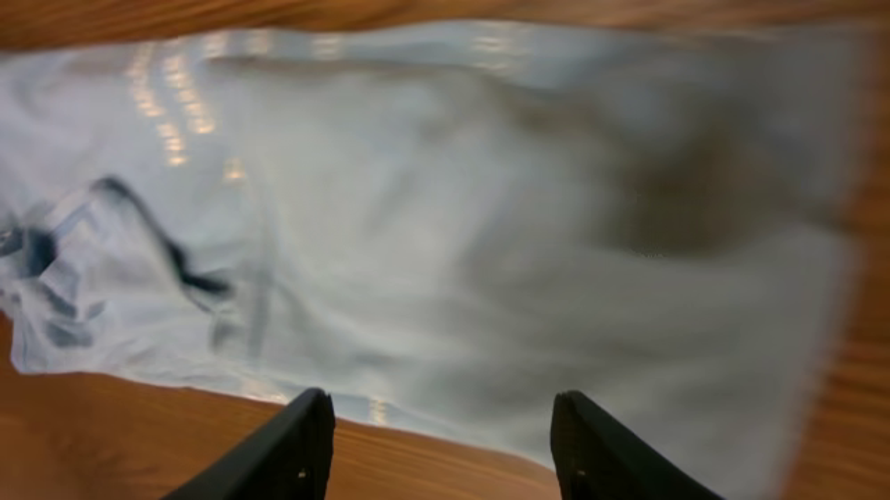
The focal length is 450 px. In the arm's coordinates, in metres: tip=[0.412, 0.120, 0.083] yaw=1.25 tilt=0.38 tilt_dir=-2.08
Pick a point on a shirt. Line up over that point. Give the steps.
Shirt: pixel (486, 209)
Going straight down, the gripper lands at: (527, 263)
Error right in the picture: about -0.017 m
Error up in the picture: about 0.020 m
Picture right, in the arm's axes = (cos(yaw), sin(yaw)) = (cos(1.25), sin(1.25)) = (0.315, 0.949)
Picture up, in the arm's axes = (-sin(yaw), cos(yaw)) = (-0.949, 0.315)
Move = error right * picture right + error up * picture up = -0.017 * (0.315, 0.949) + 0.020 * (-0.949, 0.315) = (-0.024, -0.010) m
New position = tip + move = (0.412, 0.120) + (-0.024, -0.010) = (0.388, 0.110) m
Distance to move = sqrt((-0.024)^2 + (-0.010)^2) = 0.026 m
Lined up before moving (within 0.02 m)? 0.026 >= 0.02, so no
